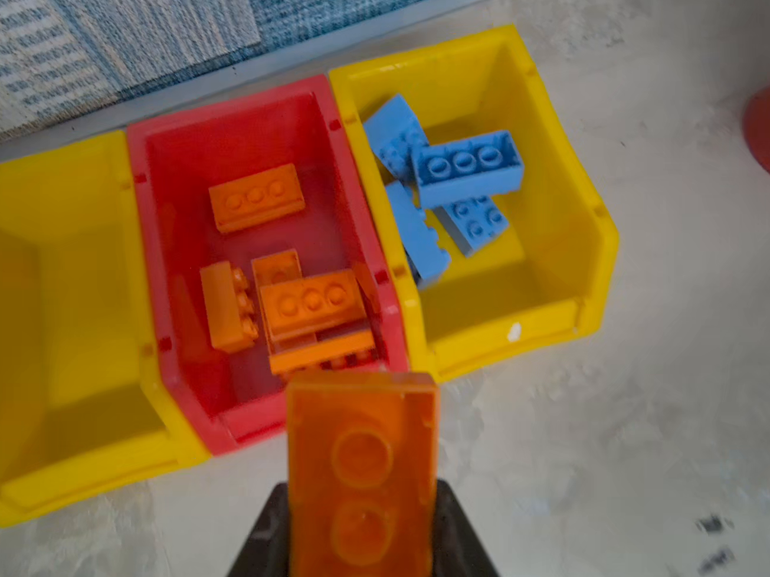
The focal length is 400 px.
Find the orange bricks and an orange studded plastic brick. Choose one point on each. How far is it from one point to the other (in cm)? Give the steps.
Orange bricks: at (254, 196), depth ≈ 28.3 cm
Orange studded plastic brick: at (365, 544), depth ≈ 7.8 cm
Offset in the image plane ≈ 12.5 cm
Depth offset = 28.3 − 7.8 = 20.5 cm
Total distance = √(offset in the image plane² + depth offset²) = √(12.5² + 20.5²) = 24.0 cm
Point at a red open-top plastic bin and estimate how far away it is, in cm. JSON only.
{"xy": [238, 104], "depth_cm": 23.2}
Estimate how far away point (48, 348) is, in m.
0.270
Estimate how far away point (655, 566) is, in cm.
23.7
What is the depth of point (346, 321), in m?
0.254
